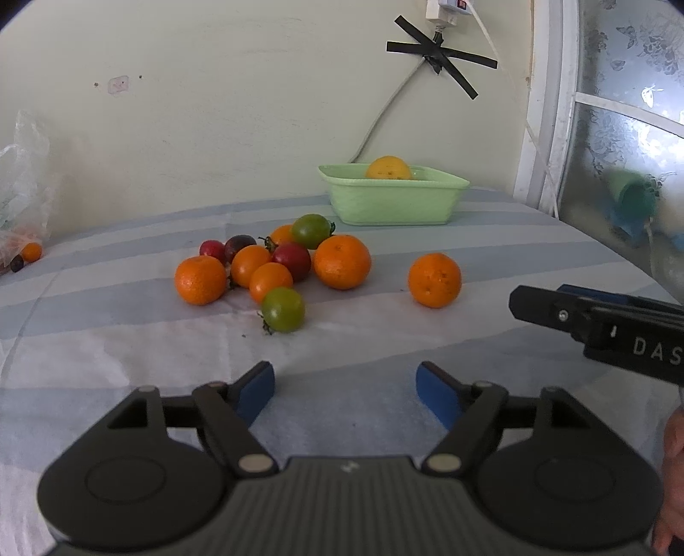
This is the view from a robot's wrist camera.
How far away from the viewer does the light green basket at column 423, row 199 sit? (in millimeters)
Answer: approximately 336 millimeters
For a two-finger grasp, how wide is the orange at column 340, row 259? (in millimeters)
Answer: approximately 41 millimeters
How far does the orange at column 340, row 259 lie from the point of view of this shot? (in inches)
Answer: approximately 8.6 inches
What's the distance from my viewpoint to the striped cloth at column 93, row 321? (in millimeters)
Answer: approximately 185 millimeters
